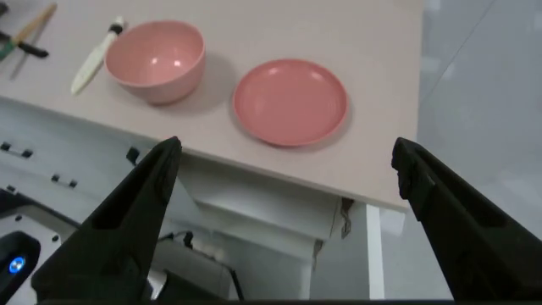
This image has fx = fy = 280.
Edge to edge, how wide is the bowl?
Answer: 15.2 centimeters
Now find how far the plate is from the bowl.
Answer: 23.5 centimeters
